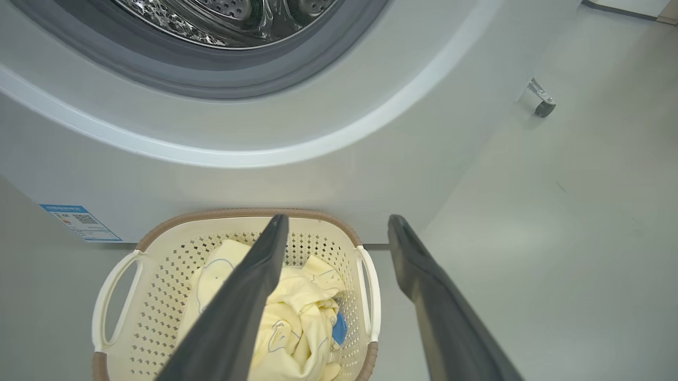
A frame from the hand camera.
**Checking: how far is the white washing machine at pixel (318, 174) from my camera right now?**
Somewhere near 317 mm.

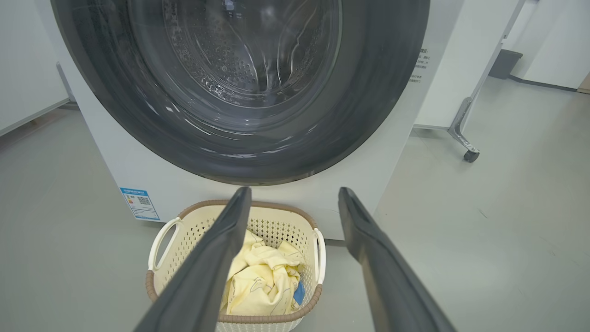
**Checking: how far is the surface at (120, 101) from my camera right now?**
Somewhere near 345 mm.

